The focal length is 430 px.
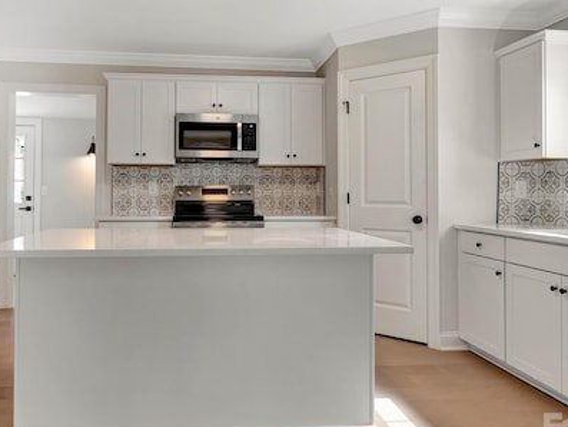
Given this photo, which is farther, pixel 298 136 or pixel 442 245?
pixel 298 136

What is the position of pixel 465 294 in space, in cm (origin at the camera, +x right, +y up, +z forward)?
(121, -54, 310)

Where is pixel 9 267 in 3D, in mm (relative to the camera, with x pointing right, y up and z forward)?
(-2550, -499, 3716)

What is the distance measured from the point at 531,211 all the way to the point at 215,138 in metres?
2.48

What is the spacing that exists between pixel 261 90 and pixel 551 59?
2149 mm

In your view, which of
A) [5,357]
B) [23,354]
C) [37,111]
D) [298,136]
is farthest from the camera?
[37,111]

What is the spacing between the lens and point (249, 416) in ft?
6.34

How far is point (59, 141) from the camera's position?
5656 millimetres

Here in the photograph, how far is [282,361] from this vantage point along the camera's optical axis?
6.40ft

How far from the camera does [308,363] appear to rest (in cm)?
197

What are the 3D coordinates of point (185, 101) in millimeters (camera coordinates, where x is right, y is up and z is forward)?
(-898, 1019, 3735)

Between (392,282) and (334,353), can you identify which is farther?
(392,282)

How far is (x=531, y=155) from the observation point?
9.61ft

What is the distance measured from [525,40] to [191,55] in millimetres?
2588

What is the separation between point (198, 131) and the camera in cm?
372

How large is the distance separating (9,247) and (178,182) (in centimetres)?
252

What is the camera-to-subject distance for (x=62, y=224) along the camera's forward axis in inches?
228

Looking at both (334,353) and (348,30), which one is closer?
(334,353)

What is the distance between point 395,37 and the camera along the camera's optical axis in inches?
129

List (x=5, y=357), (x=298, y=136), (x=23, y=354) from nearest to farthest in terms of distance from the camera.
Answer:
(x=23, y=354) < (x=5, y=357) < (x=298, y=136)

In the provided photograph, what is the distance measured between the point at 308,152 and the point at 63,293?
269 cm

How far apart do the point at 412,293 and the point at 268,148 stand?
5.62 ft

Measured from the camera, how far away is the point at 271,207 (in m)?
4.18
